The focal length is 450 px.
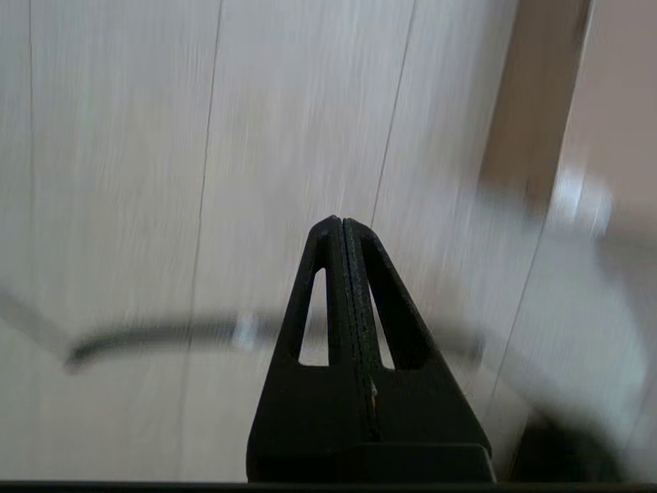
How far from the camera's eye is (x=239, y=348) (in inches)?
23.65

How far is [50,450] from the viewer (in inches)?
25.03

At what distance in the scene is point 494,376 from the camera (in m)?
0.618

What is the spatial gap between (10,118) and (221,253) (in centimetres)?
30.1

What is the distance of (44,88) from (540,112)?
0.546m

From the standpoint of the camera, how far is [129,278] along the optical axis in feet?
1.881

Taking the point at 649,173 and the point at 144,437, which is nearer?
the point at 649,173

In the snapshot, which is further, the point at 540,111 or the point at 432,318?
the point at 432,318

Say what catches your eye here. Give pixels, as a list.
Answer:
- blurred dark cable [165,332]

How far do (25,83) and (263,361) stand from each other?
0.453 meters

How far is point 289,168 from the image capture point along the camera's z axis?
0.544 m

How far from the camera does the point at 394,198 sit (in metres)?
0.556

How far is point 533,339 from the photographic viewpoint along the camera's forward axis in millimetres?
605

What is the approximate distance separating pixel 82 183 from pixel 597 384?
730 millimetres

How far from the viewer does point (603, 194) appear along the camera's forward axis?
39.4 cm

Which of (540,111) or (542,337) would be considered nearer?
(540,111)

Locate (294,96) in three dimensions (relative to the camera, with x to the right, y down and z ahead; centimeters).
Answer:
(-4.0, -17.5, 52.4)

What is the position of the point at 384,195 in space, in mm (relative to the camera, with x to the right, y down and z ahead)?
(68, -62, 555)
